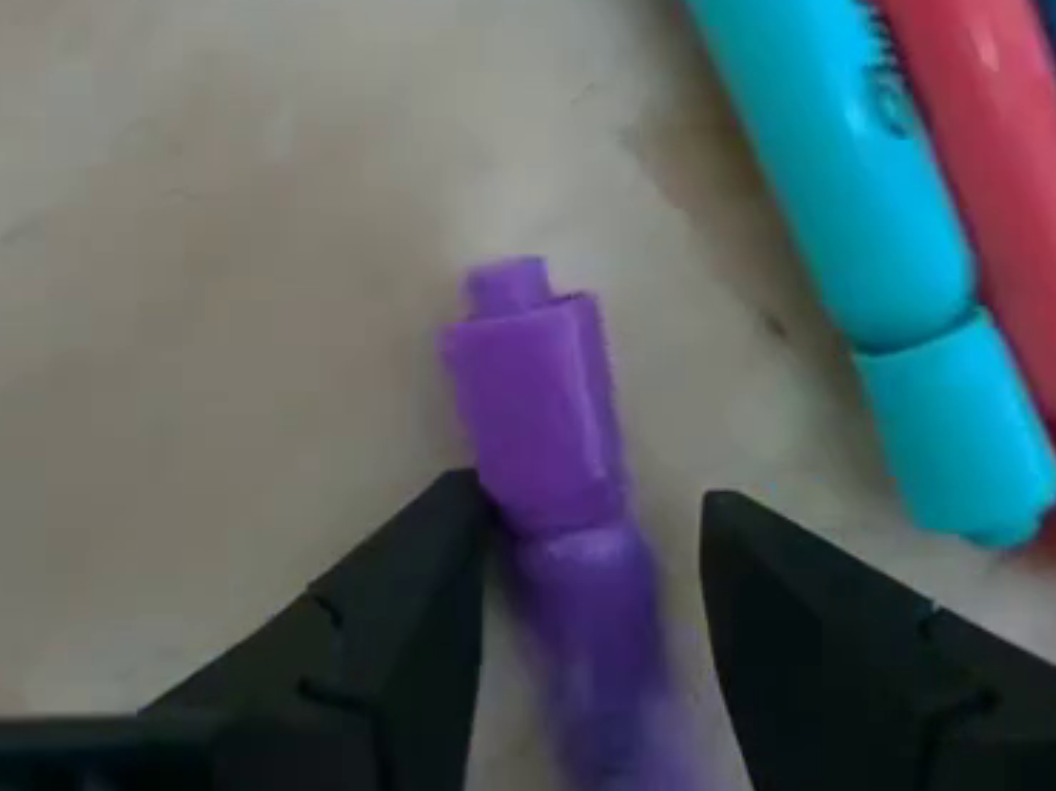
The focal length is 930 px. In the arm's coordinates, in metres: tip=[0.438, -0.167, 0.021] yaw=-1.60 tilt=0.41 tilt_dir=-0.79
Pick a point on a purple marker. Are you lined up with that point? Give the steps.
Purple marker: pixel (560, 486)
Going straight down, the gripper lands at: (595, 527)
Offset right in the image ≈ -0.008 m
Offset up in the image ≈ 0.007 m
Image right, in the arm's axes = (cos(yaw), sin(yaw)) = (cos(-1.60), sin(-1.60)) = (-0.029, -1.000)
Image up, in the arm's axes = (-sin(yaw), cos(yaw)) = (1.000, -0.029)
Move = offset right × image right + offset up × image up = -0.008 × (-0.029, -1.000) + 0.007 × (1.000, -0.029) = (0.007, 0.008) m
Goal = tip + move = (0.438, -0.167) + (0.007, 0.008) = (0.445, -0.159) m
Distance to move = √(0.007² + 0.008²) = 0.011 m
Lined up (within 0.02 m)? 0.011 < 0.02, so yes
